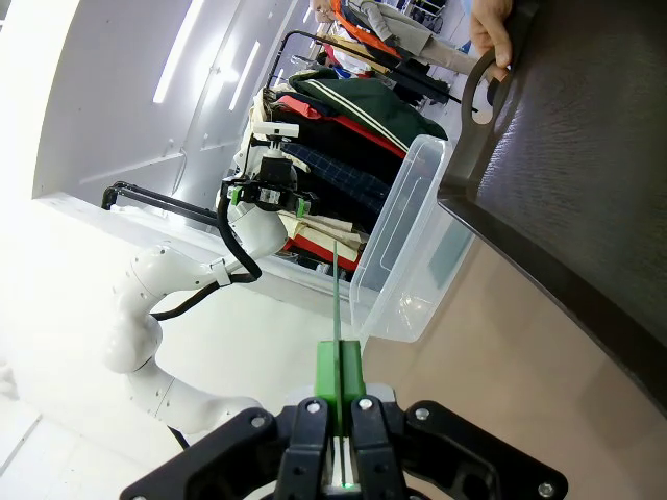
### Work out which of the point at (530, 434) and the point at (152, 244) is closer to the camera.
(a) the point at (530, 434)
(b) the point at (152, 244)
a

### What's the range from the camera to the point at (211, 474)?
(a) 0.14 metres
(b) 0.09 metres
b

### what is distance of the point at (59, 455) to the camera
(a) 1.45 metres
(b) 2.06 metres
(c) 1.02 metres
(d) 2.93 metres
b

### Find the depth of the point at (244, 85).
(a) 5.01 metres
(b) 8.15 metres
a

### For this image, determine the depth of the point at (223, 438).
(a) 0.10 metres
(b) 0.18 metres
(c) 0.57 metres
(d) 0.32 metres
a

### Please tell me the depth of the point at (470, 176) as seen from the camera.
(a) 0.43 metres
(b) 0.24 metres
a

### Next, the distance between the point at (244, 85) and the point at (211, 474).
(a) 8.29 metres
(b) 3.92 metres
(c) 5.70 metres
c

